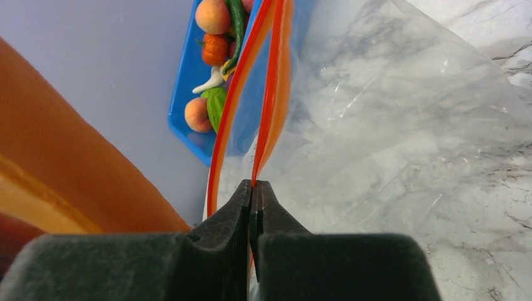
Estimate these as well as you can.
Prompt: To pick up the peach seen at (196, 117), how wide is it across in cm? No need to be exact. Write numbers in words.
Response: Five centimetres.

Prompt: What is the longest dimension of the peach seen at (196, 117) in cm? No need to be exact. Write numbers in words.
Response: Seven centimetres.

Prompt: What depth does the camera see the bag seen at (386, 145) at in cm? No need to be exact. Write numbers in words.
Response: Thirty-four centimetres.

